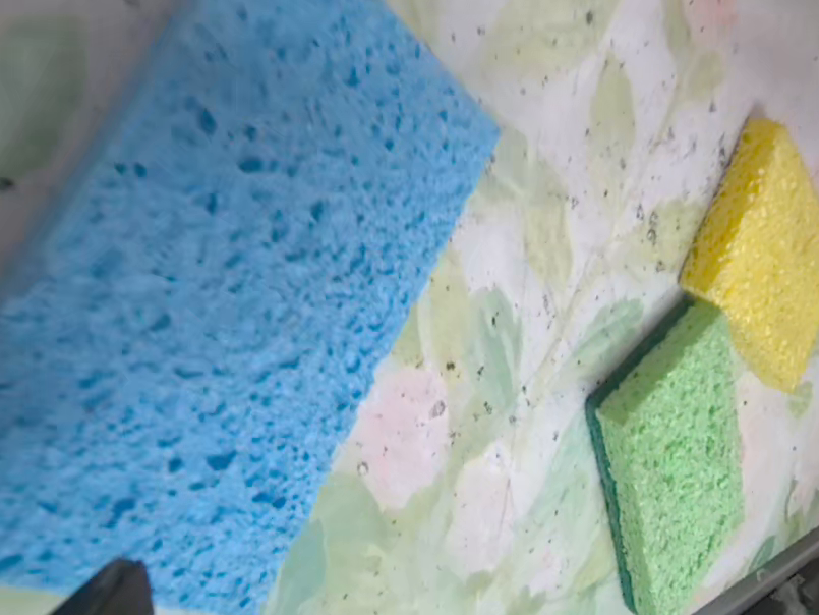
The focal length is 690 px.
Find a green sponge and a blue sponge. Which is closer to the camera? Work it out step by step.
Green sponge: pixel (671, 459), depth ~ 26.6 cm
Blue sponge: pixel (190, 278), depth ~ 13.2 cm
Compare the depths: 13.2 < 26.6
Closer: blue sponge
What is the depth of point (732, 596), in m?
0.389
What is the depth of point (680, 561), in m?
0.285
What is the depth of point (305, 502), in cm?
15.8
